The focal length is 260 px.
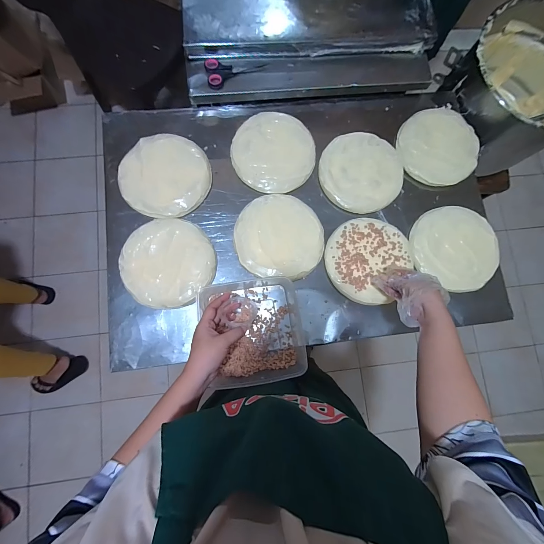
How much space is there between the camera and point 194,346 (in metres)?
0.40

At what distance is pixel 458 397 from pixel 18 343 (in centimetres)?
159.4

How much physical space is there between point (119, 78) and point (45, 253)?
88.5 cm

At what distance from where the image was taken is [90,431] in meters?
1.17

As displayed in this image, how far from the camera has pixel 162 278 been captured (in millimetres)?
565

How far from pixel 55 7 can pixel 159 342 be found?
1.20m

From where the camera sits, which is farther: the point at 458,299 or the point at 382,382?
the point at 382,382

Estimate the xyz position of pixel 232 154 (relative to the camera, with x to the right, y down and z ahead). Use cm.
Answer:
(-9.3, -27.9, 62.5)

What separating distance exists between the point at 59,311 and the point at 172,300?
3.443 ft

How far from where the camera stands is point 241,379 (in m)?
0.53

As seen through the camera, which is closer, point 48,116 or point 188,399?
point 188,399

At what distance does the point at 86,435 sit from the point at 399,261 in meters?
1.46

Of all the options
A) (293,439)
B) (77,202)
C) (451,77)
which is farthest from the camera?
(77,202)

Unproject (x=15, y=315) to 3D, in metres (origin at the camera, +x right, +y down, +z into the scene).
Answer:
(-1.151, 0.197, 1.181)

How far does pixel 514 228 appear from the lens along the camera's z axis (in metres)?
1.37

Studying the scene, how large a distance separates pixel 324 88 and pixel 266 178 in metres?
0.26

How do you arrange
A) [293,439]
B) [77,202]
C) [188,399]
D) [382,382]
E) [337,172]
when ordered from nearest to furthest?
[293,439]
[188,399]
[337,172]
[382,382]
[77,202]

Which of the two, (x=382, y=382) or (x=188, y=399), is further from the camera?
(x=382, y=382)

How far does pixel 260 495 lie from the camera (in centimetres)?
20.5

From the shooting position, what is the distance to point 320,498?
20.1 cm

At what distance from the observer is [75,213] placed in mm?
1335

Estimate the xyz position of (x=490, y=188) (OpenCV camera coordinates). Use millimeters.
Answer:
(777, -296, 933)

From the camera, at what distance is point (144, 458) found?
0.809 feet
